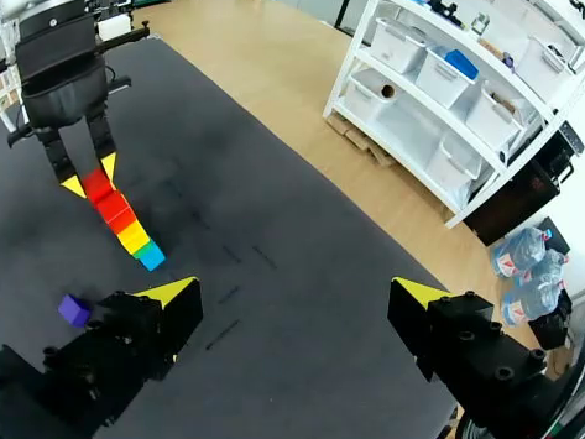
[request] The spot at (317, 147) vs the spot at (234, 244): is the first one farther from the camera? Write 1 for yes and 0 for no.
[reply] 1
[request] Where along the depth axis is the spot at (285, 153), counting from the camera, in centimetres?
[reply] 46.5 cm.
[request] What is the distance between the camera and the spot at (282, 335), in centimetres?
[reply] 31.8 cm.
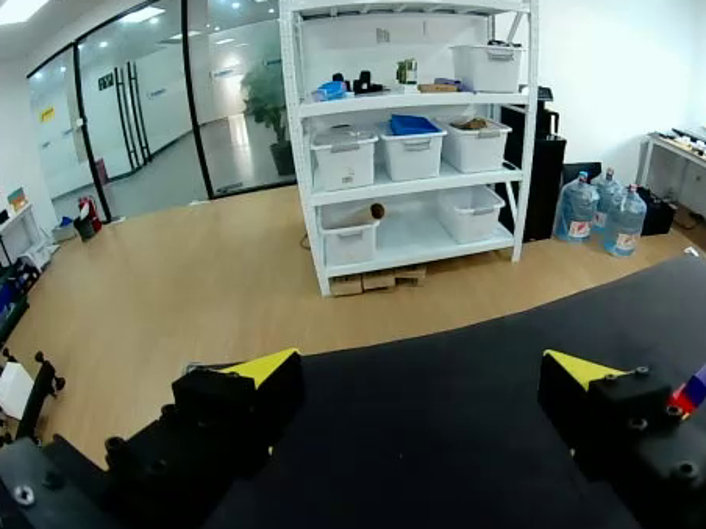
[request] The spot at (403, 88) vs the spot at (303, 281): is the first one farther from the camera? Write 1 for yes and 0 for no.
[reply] 0
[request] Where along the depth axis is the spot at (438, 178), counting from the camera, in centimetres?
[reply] 144.1 cm.
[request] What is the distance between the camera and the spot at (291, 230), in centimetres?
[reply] 235.5 cm.
